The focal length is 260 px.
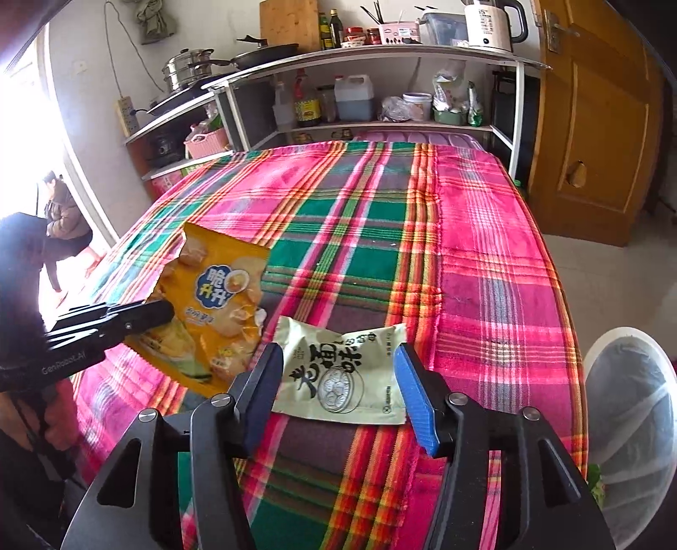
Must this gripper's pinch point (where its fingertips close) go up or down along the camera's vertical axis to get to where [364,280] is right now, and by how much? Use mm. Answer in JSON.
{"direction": "up", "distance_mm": 40}

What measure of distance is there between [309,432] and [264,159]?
441mm

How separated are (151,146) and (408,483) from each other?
61.82 inches

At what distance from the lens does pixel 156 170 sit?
1033mm

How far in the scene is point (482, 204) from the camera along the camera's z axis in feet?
0.752

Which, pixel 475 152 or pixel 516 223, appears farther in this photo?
pixel 475 152

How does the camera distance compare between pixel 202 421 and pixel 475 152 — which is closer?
pixel 202 421

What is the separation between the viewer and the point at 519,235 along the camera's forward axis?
0.190 m

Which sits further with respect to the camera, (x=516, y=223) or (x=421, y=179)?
(x=421, y=179)

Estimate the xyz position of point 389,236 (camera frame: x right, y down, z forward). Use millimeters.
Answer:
(44, -41, 215)

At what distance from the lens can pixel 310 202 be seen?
27.7 centimetres

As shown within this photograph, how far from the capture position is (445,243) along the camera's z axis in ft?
0.645

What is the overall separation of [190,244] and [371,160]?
10.58 inches

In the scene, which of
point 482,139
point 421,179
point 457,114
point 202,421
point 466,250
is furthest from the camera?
point 482,139

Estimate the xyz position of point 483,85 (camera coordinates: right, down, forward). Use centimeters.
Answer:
(65.0, -88.4, 76.0)

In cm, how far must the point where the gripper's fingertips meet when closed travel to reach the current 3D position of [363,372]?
1.8

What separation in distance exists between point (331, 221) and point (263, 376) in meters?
0.182

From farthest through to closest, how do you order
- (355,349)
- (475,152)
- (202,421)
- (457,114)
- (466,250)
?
(457,114) → (475,152) → (466,250) → (355,349) → (202,421)

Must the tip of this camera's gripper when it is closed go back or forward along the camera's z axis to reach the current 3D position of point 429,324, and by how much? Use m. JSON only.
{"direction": "forward", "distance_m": 0.022}

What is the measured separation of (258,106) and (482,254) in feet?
3.688

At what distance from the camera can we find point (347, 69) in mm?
872

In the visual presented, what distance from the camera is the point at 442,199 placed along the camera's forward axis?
0.241 meters

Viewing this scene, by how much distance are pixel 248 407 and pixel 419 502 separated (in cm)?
9.1

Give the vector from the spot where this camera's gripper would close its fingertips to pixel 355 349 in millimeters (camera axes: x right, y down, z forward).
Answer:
(9, -1, 12)

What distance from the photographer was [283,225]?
0.834 ft

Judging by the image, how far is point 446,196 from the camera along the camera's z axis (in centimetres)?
24.4

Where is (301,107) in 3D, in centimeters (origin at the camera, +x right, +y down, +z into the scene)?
(-15.4, -78.3, 94.9)
